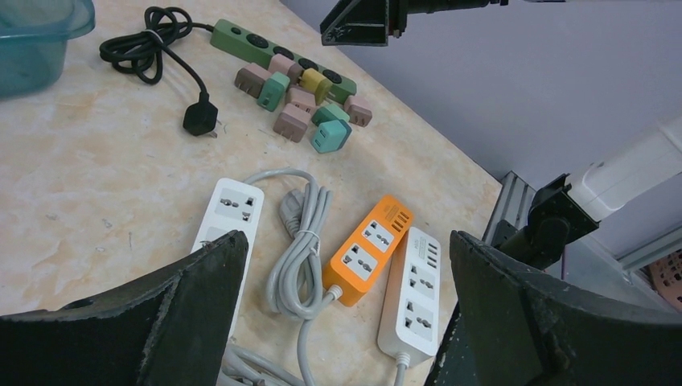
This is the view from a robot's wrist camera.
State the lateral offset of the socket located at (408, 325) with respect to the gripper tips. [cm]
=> 6.0 to the right
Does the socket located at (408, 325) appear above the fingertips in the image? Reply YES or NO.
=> NO
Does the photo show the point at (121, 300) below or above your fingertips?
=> below
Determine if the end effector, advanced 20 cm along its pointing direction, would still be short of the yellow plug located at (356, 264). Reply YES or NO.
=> NO
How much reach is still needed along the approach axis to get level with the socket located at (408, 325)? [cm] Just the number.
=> 3.8
